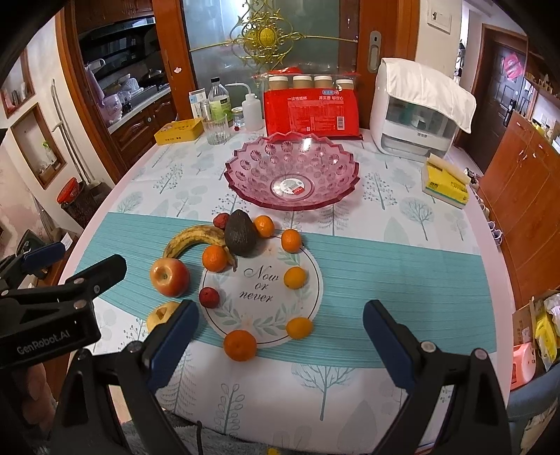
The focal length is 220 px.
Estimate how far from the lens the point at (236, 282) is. 34.5 cm
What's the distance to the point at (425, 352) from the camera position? 6.3 cm
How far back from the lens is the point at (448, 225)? 39.3 cm
